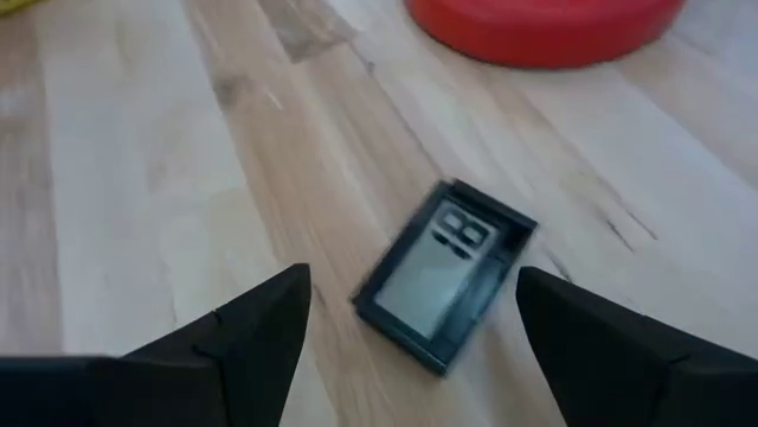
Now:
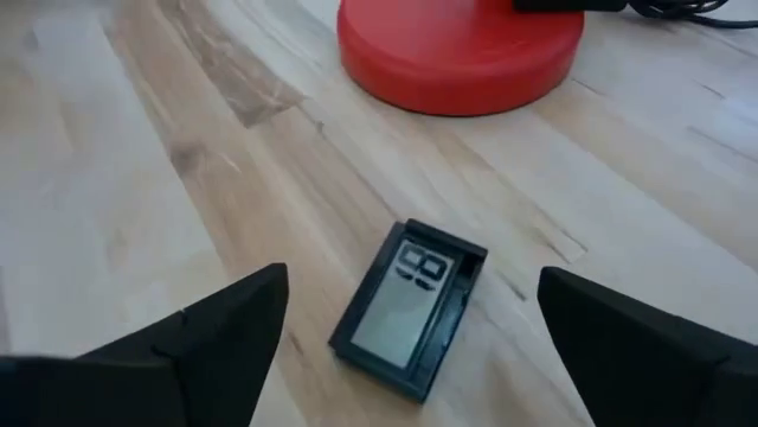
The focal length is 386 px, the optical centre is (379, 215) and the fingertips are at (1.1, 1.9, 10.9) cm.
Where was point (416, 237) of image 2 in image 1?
[458, 200]
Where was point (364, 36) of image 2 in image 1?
out of view
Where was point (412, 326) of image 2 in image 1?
[440, 294]
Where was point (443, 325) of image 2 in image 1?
[474, 297]
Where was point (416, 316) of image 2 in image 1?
[447, 284]
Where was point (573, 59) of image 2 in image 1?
[679, 11]
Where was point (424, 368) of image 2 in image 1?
[448, 340]
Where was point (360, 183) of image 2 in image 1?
[406, 132]
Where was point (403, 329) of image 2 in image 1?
[430, 296]
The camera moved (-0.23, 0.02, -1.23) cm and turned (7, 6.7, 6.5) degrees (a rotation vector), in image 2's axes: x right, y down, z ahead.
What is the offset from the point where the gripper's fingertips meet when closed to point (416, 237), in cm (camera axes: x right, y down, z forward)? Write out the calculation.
Match in image 1: (458, 200)
Lens distortion: small
Corrected for the turn = (458, 200) rotated by (-7, -6.7, -6.5) degrees = (412, 241)
Disparity in x = 412 − 416 = -4 px, too small to triangulate
Depth ≈ 15.8 cm
Right of the camera = (x − centre x) × depth / focal length = (416 − 379) × 15.8 / 386 = 1.5 cm
Down from the camera = (y − centre y) × depth / focal length = (237 − 215) × 15.8 / 386 = 0.9 cm
From the fingertips = (right, down, depth) − fingertips = (1.5, 0.9, 15.8) − (1.1, 1.9, 10.9) = (0.4, -1.0, 4.9) cm
Between the fingers? no
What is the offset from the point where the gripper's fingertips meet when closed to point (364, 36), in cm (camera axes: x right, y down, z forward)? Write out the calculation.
Match in image 1: out of view, so can't triangulate
Depth ≈ 21.4 cm
Right of the camera = (x − centre x) × depth / focal length = (364 − 379) × 21.4 / 386 = -0.8 cm
Down from the camera = (y − centre y) × depth / focal length = (36 − 215) × 21.4 / 386 = -9.9 cm
From the fingertips = (right, down, depth) − fingertips = (-0.8, -9.9, 21.4) − (1.1, 1.9, 10.9) = (-1.9, -11.8, 10.5) cm
Between the fingers? no
